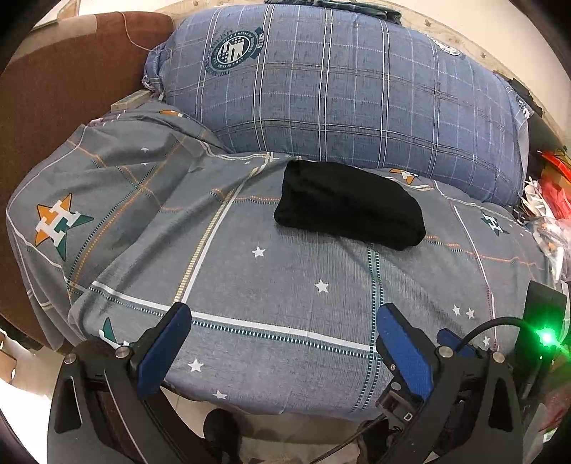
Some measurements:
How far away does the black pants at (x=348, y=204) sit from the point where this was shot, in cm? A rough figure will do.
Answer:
about 28 centimetres
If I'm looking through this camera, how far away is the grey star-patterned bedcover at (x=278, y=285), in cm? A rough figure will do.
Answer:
about 26 centimetres
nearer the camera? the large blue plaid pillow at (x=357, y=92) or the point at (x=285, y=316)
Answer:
the point at (x=285, y=316)
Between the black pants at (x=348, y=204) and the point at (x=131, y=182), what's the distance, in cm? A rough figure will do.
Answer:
about 35 centimetres
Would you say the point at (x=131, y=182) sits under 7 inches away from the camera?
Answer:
no
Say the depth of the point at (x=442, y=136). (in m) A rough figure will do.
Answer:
about 0.44 metres
